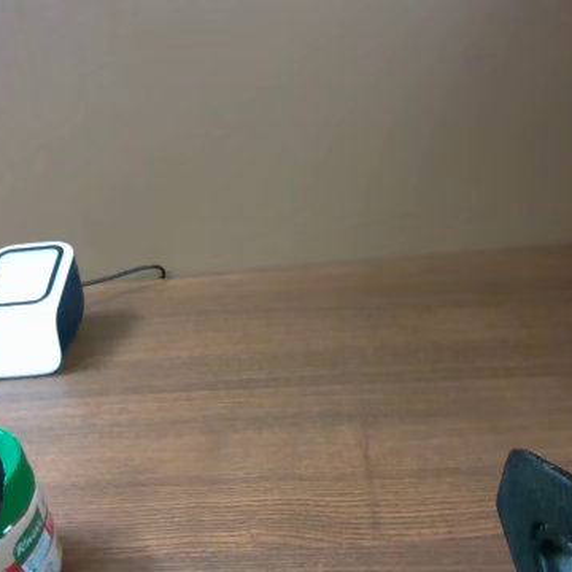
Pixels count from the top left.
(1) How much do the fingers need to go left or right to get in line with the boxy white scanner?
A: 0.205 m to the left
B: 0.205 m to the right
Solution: A
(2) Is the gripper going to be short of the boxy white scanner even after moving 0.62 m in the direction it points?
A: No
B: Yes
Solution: A
